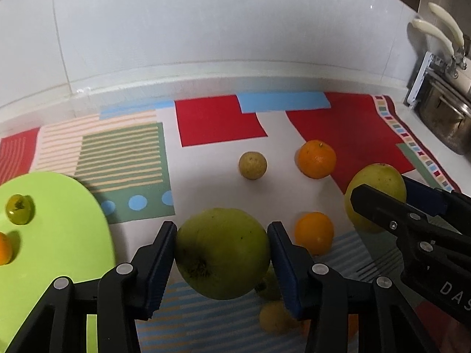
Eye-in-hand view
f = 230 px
(1) Suppose we store range-from-camera for the large green fruit near <223, 252> and the small yellowish fruit near <253, 166>. Which gets the minimum of the two ranges, the large green fruit near <223, 252> or the small yellowish fruit near <253, 166>?
Solution: The large green fruit
(2) In a horizontally flipped, selfie-style version of this photo, is the lime green plate near <41, 272> on the right or left?
Solution: Right
